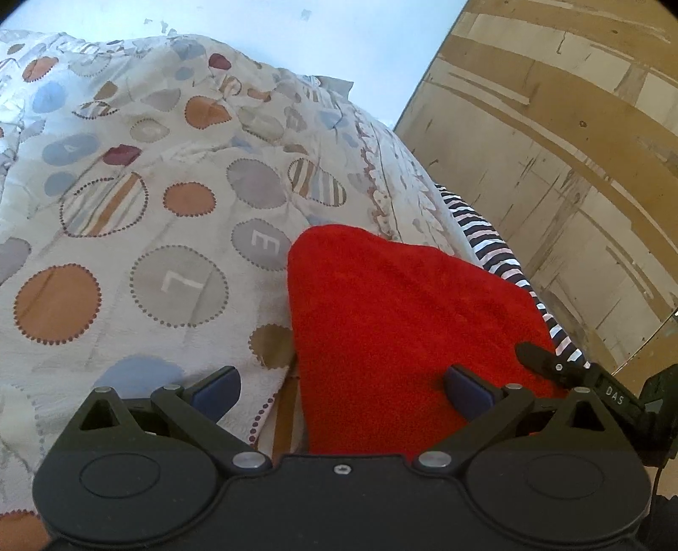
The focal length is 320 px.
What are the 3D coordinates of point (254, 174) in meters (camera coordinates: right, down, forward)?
(-0.093, -0.123, 0.307)

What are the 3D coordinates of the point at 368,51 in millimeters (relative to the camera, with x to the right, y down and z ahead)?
(107, -1014, 1048)

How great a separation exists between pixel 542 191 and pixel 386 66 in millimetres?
885

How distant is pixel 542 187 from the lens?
72.0cm

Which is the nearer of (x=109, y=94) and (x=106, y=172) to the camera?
(x=106, y=172)

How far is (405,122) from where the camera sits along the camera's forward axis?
127.5 cm

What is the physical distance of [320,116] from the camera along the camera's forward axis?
0.477 meters

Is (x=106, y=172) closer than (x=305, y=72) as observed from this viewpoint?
Yes

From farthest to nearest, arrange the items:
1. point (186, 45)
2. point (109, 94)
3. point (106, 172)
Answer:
point (186, 45)
point (109, 94)
point (106, 172)

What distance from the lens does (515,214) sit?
2.634ft

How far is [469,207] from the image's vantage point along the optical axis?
0.679 metres

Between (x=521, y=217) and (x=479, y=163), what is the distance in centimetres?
26.0

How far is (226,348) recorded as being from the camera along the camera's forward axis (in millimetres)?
179

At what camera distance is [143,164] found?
0.779 feet

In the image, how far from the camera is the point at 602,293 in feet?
1.844

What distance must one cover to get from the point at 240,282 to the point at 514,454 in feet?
0.665

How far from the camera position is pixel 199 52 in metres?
0.358

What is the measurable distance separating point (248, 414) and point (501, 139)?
104.9cm

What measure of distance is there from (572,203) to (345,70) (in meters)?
1.020

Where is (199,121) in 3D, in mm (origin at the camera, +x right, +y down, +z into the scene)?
(-169, -202, 308)

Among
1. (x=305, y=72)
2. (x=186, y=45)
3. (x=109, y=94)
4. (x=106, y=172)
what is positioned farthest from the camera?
(x=305, y=72)

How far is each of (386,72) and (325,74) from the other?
27.6 cm

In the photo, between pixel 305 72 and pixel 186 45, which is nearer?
pixel 186 45
